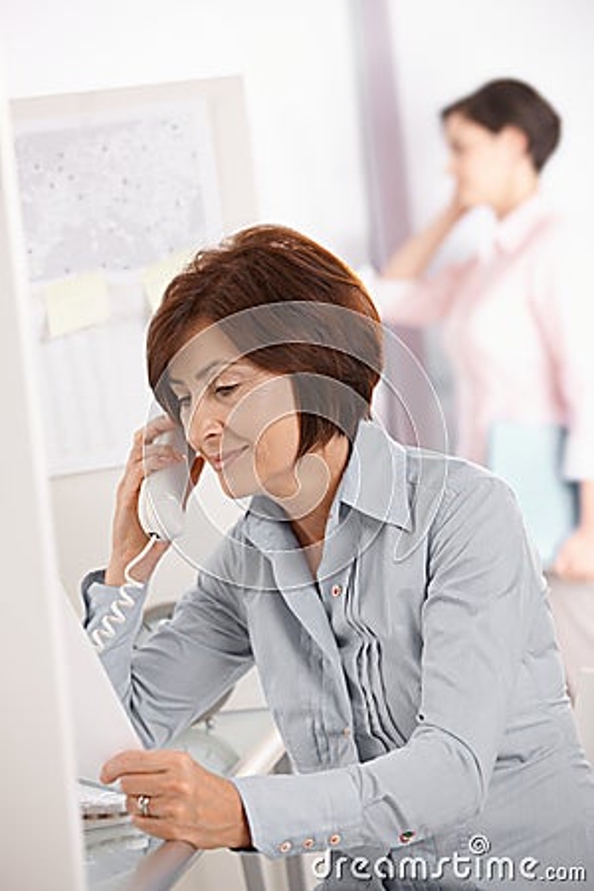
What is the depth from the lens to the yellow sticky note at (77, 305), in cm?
292.7
